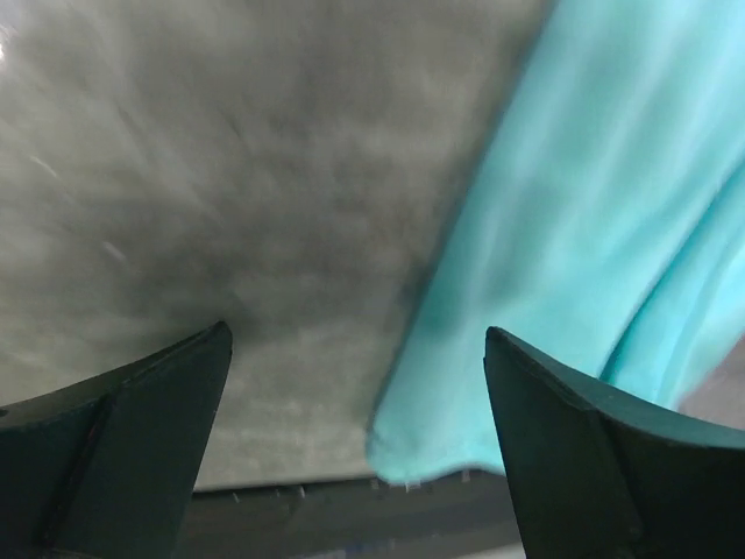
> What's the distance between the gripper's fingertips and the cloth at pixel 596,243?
9.9 centimeters.
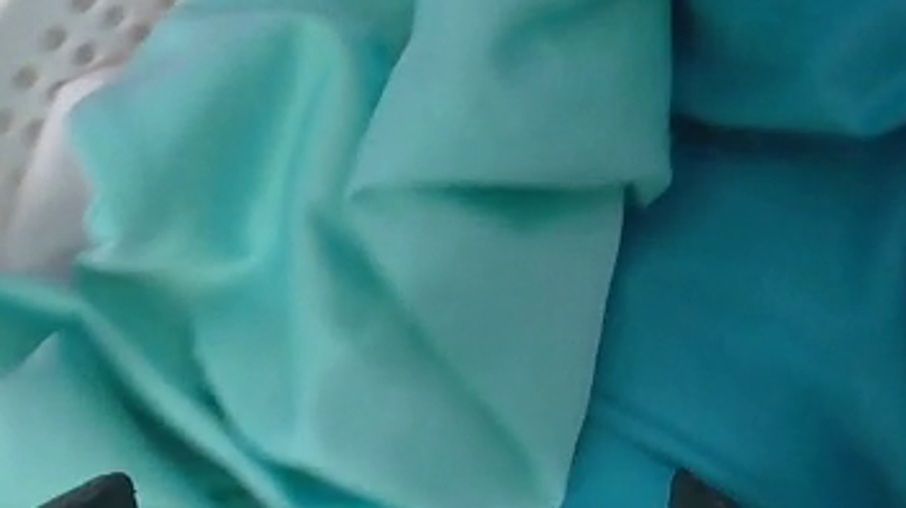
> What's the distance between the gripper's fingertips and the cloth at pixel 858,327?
9.8 centimeters.
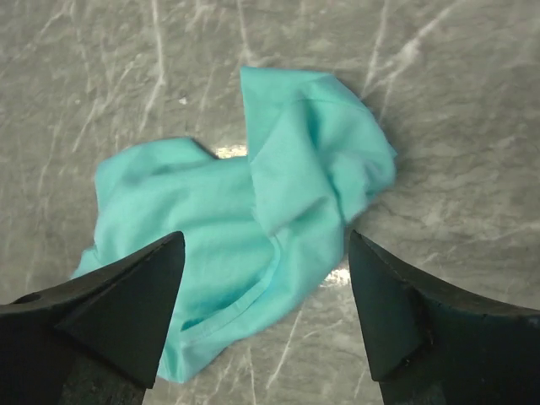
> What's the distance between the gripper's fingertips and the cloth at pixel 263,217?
10.3 centimeters.
